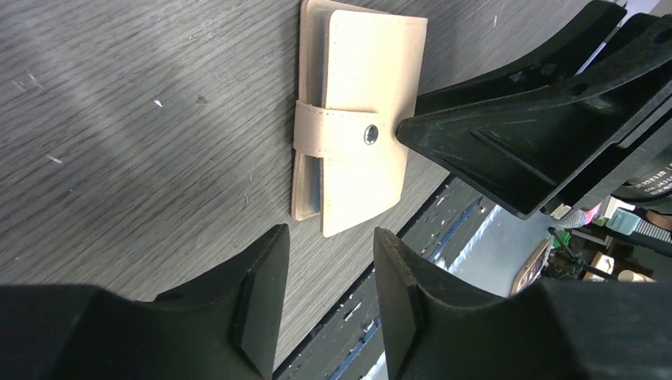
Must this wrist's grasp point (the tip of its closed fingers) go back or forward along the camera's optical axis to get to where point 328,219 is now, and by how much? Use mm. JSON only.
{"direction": "forward", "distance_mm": 21}

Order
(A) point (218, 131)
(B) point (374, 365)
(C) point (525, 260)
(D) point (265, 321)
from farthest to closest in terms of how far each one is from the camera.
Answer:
(C) point (525, 260), (B) point (374, 365), (A) point (218, 131), (D) point (265, 321)

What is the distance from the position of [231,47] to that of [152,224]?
7.3 centimetres

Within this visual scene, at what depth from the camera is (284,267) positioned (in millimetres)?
131

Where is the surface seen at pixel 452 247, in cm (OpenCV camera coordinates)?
(11.8, 5.8, 34.8)

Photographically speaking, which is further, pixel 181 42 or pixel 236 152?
pixel 236 152

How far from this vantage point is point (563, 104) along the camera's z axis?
5.88 inches

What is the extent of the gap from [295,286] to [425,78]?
0.15 m

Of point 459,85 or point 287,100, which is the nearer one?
point 287,100

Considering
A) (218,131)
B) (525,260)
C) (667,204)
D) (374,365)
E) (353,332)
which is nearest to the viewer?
(218,131)

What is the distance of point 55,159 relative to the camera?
10.2 cm

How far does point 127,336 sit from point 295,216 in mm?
138

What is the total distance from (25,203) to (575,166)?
0.701ft

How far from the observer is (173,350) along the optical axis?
0.162 ft

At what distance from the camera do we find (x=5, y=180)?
9.6 cm

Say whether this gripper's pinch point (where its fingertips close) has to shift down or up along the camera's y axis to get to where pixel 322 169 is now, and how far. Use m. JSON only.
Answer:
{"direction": "up", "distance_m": 0.028}

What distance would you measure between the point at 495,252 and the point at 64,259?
477 mm

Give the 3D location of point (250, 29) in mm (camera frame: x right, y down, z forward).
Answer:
(-33, -62, 130)

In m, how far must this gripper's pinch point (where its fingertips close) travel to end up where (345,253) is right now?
0.08

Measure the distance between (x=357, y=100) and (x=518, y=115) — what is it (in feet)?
0.25

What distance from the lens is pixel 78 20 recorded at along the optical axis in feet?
0.31

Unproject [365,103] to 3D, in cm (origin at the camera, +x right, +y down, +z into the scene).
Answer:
(1.4, -4.1, 16.0)

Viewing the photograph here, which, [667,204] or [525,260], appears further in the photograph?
[525,260]

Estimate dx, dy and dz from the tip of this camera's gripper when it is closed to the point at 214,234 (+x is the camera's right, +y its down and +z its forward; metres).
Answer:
(-0.050, 0.001, 0.001)

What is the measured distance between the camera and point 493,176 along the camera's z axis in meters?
0.18

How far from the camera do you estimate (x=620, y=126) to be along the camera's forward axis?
0.14 meters

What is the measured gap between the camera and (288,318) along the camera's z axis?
208 mm
